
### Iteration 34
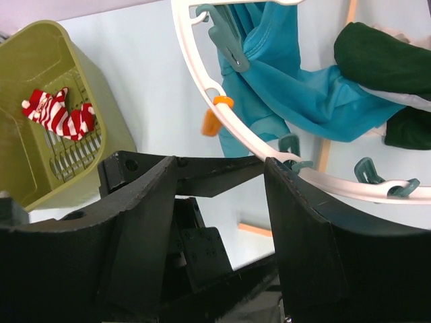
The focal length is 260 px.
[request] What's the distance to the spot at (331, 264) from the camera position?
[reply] About 7.0 cm.

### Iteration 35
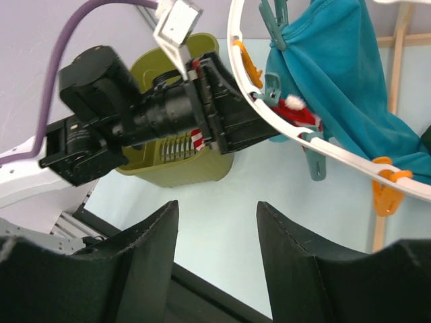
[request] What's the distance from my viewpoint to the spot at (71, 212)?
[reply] I'd say 77.4 cm.
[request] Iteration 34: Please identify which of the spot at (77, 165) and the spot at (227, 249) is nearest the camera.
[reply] It looks like the spot at (227, 249) is nearer.
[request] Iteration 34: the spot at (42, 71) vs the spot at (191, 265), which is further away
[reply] It would be the spot at (42, 71).
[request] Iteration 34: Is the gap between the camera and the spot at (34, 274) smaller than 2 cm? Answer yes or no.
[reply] no
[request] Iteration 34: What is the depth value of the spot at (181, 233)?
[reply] The spot at (181, 233) sits about 18.1 cm away.
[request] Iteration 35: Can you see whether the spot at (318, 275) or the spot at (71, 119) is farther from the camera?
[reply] The spot at (71, 119) is further away.
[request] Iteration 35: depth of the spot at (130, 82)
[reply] Estimated at 28.6 cm.
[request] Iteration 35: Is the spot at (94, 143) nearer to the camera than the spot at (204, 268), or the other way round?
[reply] The nearer one is the spot at (94, 143).
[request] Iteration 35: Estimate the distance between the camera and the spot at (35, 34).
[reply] Roughly 69.7 cm.
